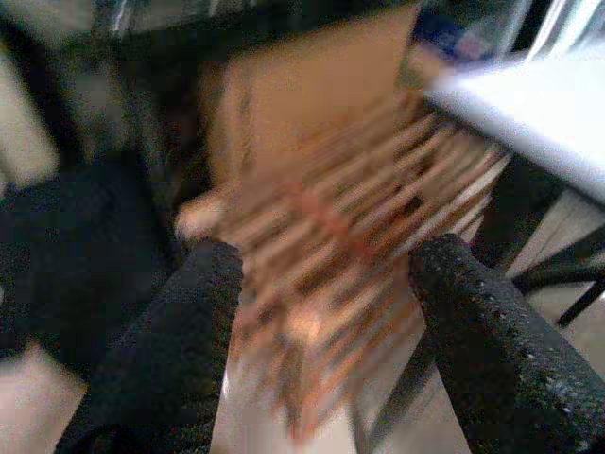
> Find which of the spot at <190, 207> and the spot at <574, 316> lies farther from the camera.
The spot at <574, 316>.
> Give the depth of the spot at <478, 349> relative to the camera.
Approx. 7.0 cm.
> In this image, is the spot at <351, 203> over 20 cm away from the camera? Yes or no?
Yes.
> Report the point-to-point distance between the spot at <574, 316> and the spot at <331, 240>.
Approx. 74.1 cm.
